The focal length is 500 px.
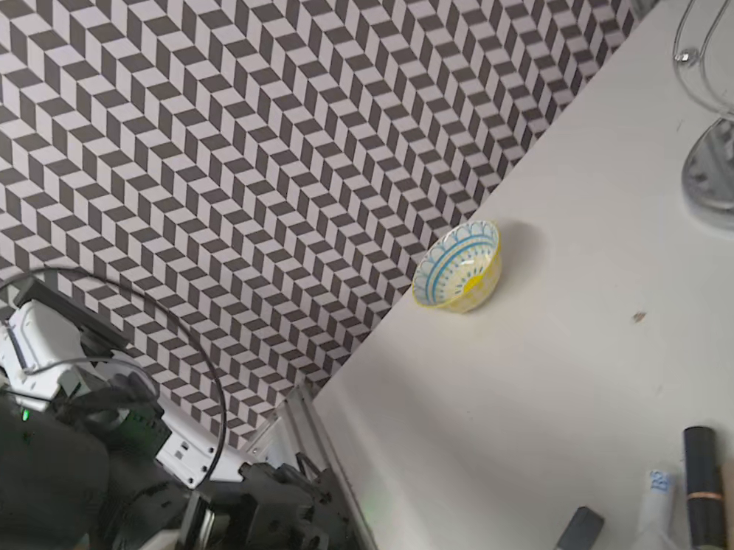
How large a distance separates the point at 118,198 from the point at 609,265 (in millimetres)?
557

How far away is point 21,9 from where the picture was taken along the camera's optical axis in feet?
1.68

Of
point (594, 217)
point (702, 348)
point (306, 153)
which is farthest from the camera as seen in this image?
point (306, 153)

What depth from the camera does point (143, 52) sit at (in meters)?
0.57

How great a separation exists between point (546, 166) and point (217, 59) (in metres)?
0.44

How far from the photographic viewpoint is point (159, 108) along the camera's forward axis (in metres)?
0.59

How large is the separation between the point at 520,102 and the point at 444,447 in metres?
0.49

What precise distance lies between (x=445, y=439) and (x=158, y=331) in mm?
418

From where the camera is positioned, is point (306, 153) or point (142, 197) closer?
point (142, 197)

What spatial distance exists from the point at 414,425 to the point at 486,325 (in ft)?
0.44

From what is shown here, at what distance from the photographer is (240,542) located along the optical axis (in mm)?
183

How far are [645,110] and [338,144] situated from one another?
0.36m

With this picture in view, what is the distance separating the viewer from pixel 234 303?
2.291 ft

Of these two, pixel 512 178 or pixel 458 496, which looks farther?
pixel 512 178

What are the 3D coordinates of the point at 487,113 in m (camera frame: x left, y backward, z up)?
(-0.163, -0.763, 0.205)

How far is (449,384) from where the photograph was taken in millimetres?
563

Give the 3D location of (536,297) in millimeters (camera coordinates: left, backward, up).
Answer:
(-179, -564, -27)

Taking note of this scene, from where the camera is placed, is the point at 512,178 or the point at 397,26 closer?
the point at 397,26

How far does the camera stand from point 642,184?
573 millimetres

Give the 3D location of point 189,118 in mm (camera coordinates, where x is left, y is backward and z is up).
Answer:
(217, -609, 175)

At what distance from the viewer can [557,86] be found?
2.598 ft

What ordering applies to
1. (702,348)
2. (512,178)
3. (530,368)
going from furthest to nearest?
1. (512,178)
2. (530,368)
3. (702,348)

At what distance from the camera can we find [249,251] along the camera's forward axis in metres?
0.69
